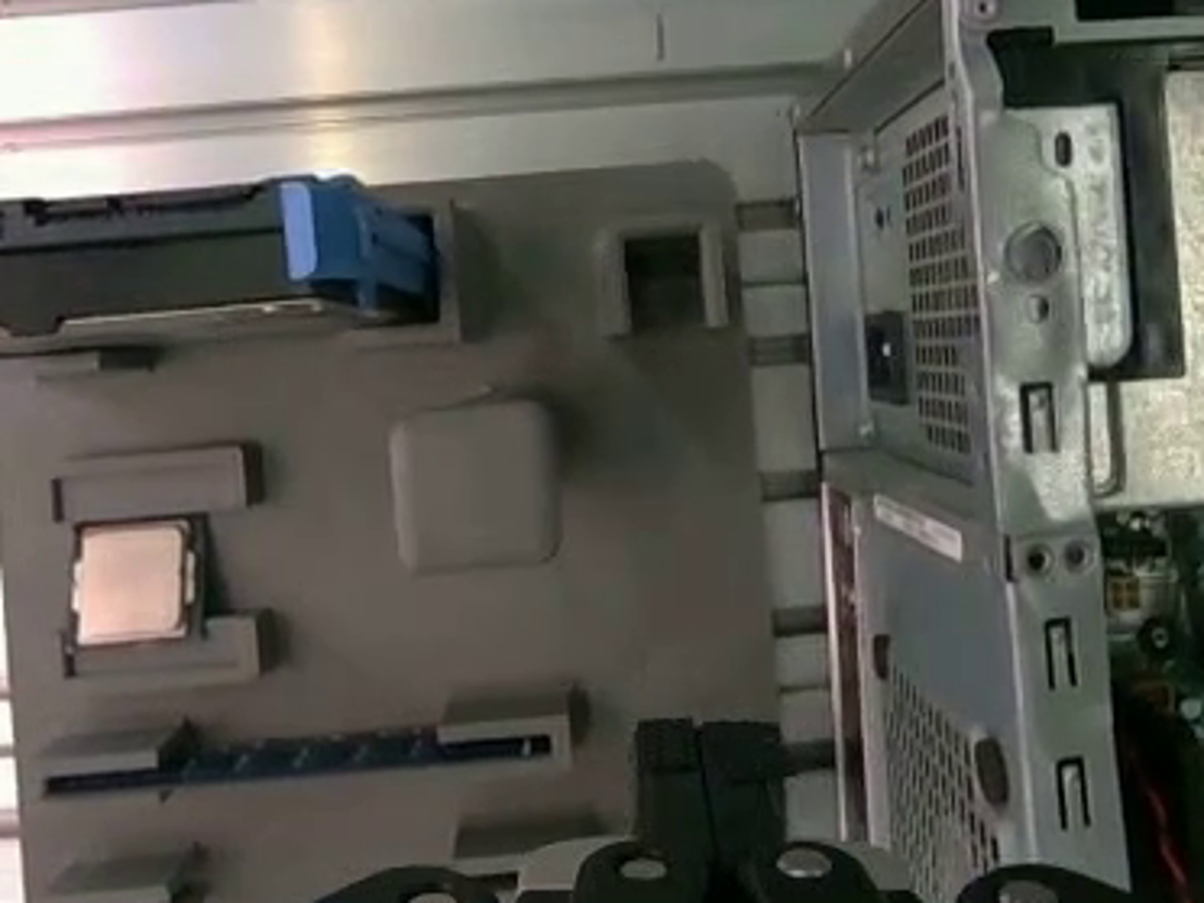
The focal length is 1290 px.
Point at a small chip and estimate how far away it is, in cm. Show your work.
Pixel: (131, 577)
Edges: (72, 584), (195, 584)
Span in the image = 195 - 72 = 123 px
Real span ≈ 3.4 cm
Distance = focal length · real span / span in the image = 1290 · 3.4 / 123 = 35.7 cm
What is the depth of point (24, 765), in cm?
36.2
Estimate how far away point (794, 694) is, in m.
0.376
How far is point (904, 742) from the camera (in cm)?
28.5
